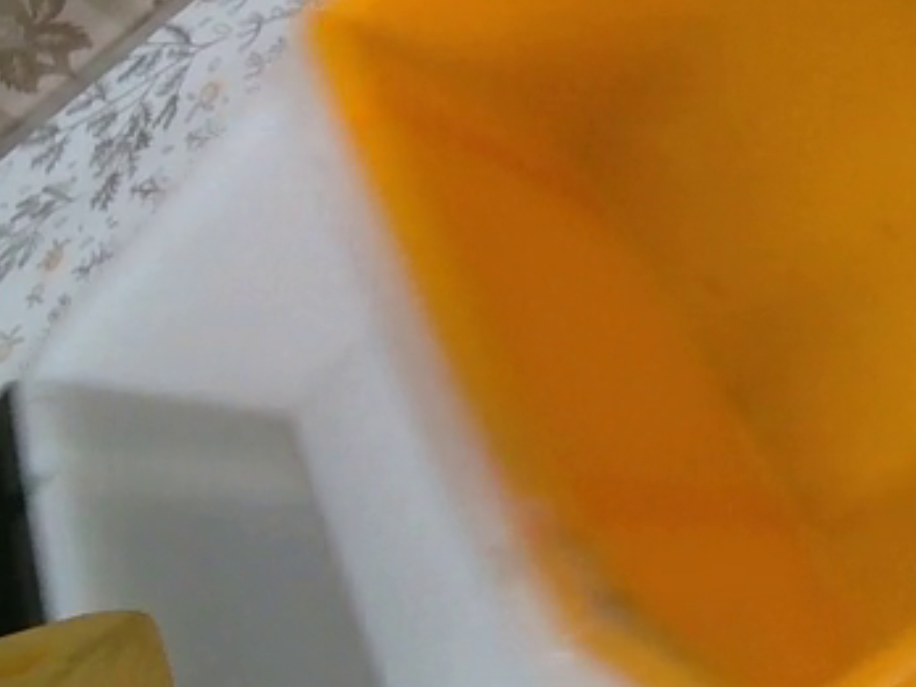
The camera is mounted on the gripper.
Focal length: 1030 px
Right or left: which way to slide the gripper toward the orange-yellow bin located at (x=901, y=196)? Right.
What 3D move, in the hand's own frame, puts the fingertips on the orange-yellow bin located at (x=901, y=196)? 82 mm to the right / 25 mm down / 177 mm forward.
